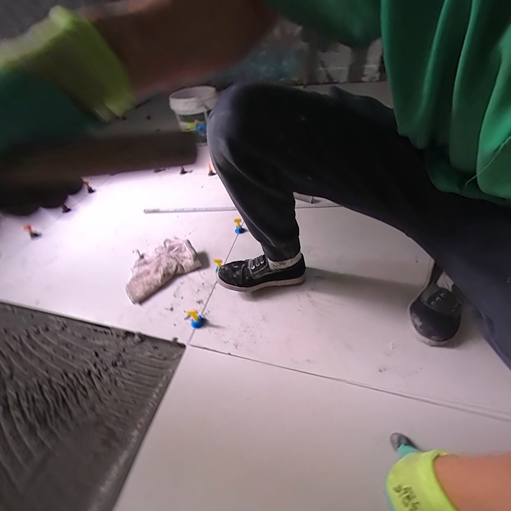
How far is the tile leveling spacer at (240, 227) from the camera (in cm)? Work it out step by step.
Endpoints: (237, 218), (240, 234)
Actual span ~ 5.8 cm
Span in the image = sqrt((240 - 237)**2 + (234 - 218)**2) = 16 px
Focal length ~ 240 px
Distance from the camera = focal length * actual span / span in the image = 240 * 5.8 / 16 = 87.0 cm
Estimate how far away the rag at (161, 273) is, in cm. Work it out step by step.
Endpoints: (125, 289), (194, 248)
Actual span ~ 25.2 cm
Span in the image = sqrt((194 - 125)**2 + (289 - 248)**2) = 80 px
Distance from the camera = focal length * actual span / span in the image = 240 * 25.2 / 80 = 75.6 cm
